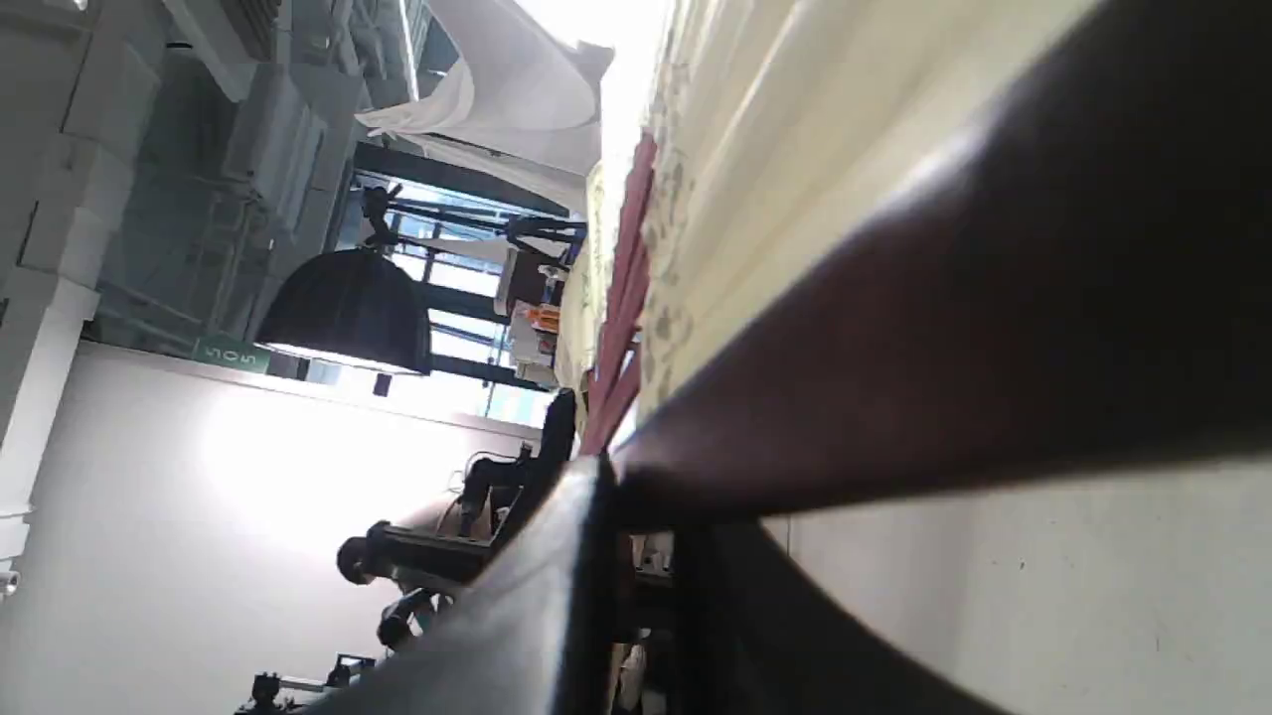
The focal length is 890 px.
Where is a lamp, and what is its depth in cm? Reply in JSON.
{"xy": [346, 316], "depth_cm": 362.0}
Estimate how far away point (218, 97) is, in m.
4.804
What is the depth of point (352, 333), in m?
3.607
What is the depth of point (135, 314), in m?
4.375
